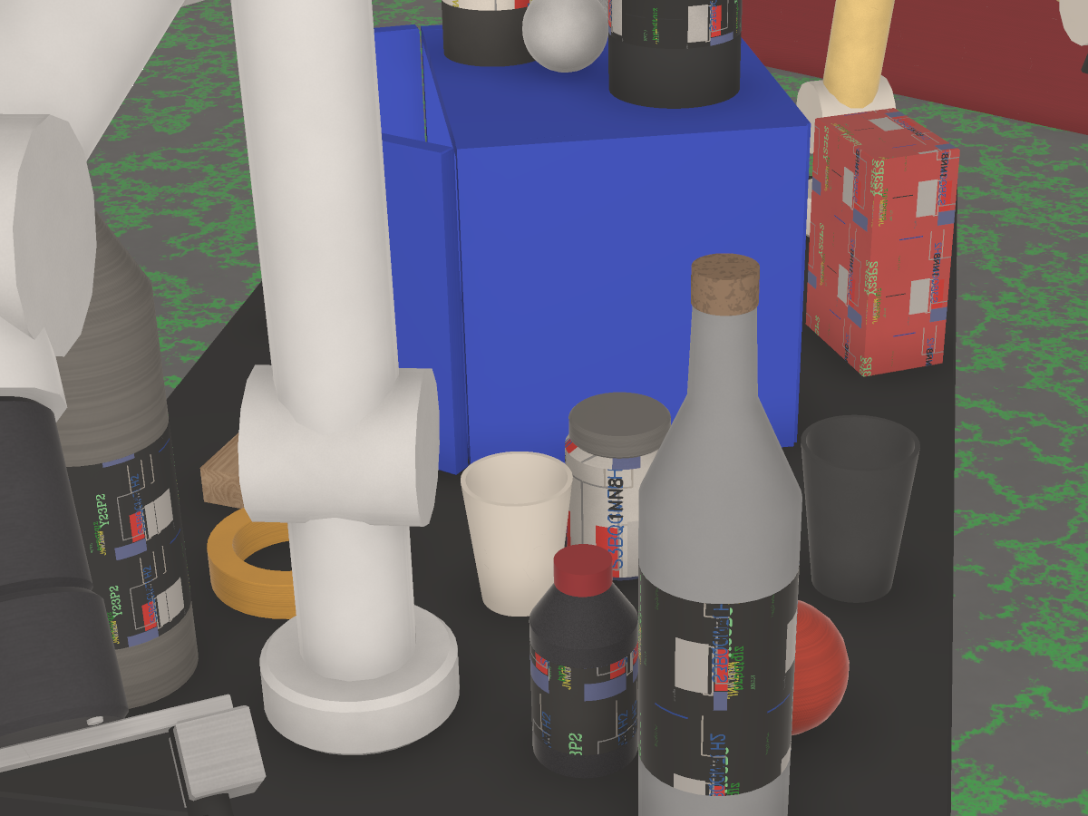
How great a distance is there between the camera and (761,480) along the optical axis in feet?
2.842

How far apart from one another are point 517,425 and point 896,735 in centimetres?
36.6

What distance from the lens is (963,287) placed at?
3.406 meters

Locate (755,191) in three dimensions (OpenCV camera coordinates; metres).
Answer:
(0.136, -0.139, 1.236)

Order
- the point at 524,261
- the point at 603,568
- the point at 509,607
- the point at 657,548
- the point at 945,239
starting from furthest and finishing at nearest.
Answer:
the point at 945,239 > the point at 524,261 > the point at 509,607 > the point at 603,568 > the point at 657,548

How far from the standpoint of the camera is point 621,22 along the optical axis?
4.100ft

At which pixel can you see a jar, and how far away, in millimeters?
(611, 471), 1137 millimeters

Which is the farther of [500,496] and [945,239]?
[945,239]

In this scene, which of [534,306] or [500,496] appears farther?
[534,306]

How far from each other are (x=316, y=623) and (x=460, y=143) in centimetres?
34.1

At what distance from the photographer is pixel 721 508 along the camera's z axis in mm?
863

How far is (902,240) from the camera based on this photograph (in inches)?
54.16

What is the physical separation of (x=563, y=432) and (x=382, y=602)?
0.310 m

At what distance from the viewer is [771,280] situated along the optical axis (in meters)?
1.266

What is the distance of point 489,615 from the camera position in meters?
1.147

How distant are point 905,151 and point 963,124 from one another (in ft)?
9.609

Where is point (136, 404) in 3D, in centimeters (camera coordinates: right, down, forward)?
(-21.2, -0.2, 100.2)

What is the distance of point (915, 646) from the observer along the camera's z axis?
110.9cm
